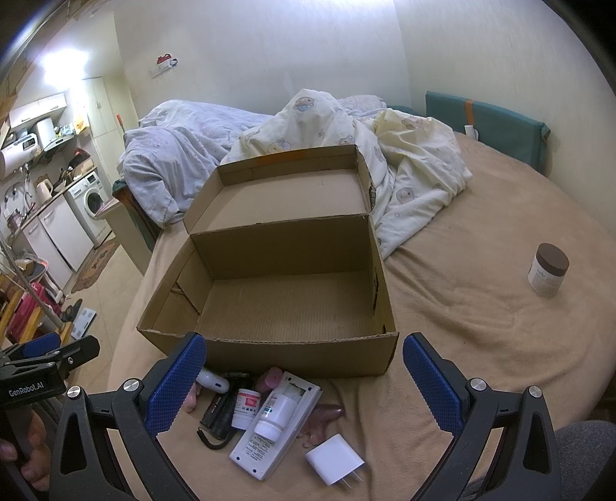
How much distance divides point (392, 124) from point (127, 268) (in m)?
1.93

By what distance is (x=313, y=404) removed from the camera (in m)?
0.22

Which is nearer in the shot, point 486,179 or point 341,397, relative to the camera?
point 341,397

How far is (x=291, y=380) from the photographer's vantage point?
0.23 meters

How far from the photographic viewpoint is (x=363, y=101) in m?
1.28

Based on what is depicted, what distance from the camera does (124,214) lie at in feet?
2.49

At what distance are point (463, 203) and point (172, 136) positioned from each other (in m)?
0.86

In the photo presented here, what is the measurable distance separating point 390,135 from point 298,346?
21.53 inches

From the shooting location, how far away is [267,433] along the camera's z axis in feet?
0.57

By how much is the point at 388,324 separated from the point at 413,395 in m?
0.10

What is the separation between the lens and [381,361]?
0.712 feet

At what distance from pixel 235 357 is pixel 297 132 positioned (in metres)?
0.49

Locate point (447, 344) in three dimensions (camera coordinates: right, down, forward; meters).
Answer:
(0.176, 0.097, 0.248)

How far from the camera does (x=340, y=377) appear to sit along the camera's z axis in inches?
9.77

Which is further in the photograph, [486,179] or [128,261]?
[128,261]

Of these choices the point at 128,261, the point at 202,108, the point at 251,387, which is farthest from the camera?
the point at 128,261

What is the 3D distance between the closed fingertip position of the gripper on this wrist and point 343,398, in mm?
153

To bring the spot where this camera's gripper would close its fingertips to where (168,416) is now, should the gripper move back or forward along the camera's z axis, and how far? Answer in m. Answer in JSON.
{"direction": "back", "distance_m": 0.067}

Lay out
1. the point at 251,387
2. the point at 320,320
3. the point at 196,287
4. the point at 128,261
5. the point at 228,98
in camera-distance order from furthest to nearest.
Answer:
the point at 128,261, the point at 228,98, the point at 196,287, the point at 320,320, the point at 251,387

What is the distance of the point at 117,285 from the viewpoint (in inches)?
52.39

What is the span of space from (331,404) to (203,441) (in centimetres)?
15.9

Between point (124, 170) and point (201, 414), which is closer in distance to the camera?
point (201, 414)

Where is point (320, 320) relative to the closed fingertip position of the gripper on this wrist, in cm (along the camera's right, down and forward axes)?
(1.8, 3.6, 19.2)

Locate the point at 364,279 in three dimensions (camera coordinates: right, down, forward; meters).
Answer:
(0.090, 0.018, 0.360)

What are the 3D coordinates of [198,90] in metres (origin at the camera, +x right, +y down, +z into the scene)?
(-0.774, -1.259, 1.210)

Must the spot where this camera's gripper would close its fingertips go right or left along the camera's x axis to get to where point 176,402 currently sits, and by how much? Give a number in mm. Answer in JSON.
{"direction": "left", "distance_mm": 51}

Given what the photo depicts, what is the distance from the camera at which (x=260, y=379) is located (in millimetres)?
240
